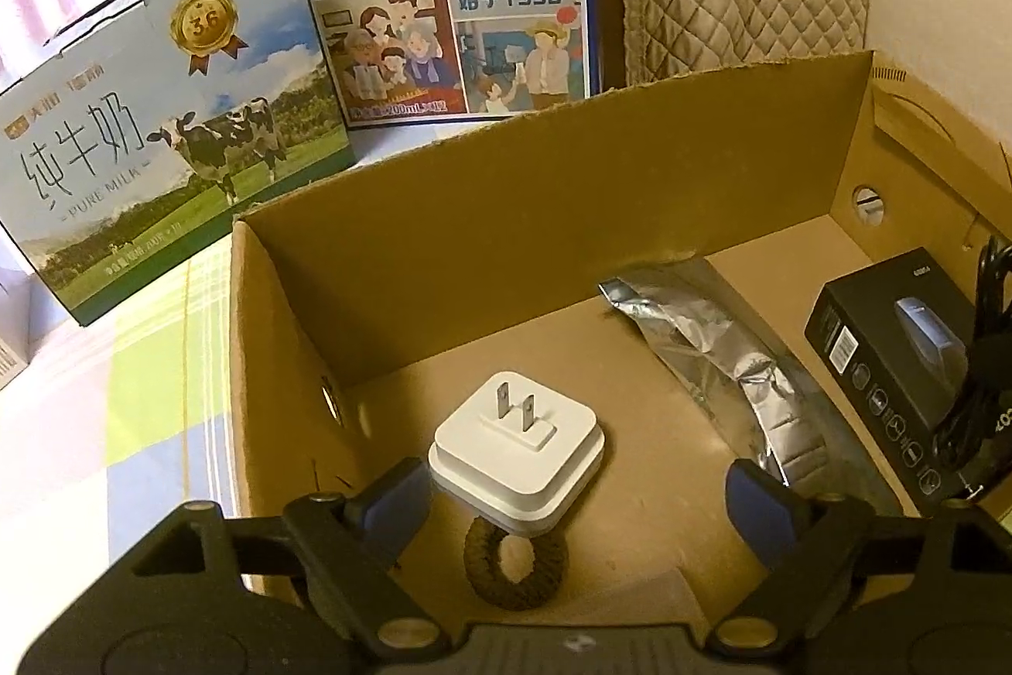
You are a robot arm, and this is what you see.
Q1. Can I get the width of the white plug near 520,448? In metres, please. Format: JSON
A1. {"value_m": 0.062}

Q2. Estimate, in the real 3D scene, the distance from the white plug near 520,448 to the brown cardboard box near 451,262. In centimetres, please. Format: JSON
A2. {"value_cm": 9.1}

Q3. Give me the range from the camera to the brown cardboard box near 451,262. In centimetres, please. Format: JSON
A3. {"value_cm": 26.1}

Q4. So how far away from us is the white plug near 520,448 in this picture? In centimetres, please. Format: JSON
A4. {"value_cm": 23.1}

